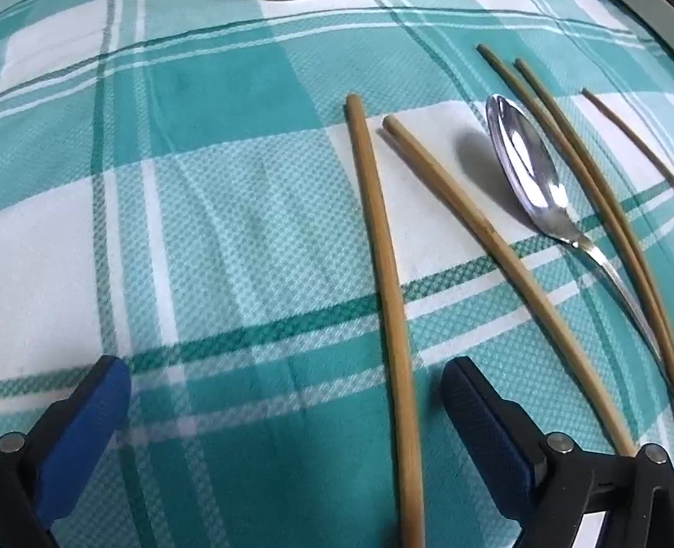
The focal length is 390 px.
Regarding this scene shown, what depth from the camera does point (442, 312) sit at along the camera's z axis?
12.6cm

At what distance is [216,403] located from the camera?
105 millimetres

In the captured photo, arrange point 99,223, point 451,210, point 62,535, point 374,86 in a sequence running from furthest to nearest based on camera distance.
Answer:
point 374,86
point 451,210
point 99,223
point 62,535

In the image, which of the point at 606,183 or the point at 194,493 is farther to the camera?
the point at 606,183

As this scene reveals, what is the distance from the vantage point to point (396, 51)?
0.181 meters

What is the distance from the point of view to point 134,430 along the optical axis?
3.84 inches

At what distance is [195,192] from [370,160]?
2.63 inches

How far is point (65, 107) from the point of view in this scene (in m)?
0.143

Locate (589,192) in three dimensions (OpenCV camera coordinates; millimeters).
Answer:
(126, -37, 160)

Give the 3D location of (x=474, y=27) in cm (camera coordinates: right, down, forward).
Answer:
(9.7, -15.9, 21.0)

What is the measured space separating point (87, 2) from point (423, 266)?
286mm

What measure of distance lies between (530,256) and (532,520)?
10.5 cm

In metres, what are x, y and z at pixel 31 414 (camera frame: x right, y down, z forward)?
(-0.097, 0.048, 0.092)

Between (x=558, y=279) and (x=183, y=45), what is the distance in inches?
8.25

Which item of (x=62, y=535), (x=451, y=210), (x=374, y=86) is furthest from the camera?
(x=374, y=86)

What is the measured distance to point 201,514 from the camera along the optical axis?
0.091 metres

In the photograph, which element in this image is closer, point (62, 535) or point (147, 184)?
point (62, 535)

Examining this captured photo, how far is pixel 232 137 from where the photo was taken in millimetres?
144

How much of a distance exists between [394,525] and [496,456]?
0.040 metres

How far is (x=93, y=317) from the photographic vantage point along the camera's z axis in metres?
0.109

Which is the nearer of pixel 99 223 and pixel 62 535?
pixel 62 535

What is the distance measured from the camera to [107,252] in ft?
0.388

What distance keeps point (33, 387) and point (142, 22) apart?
20.7 cm
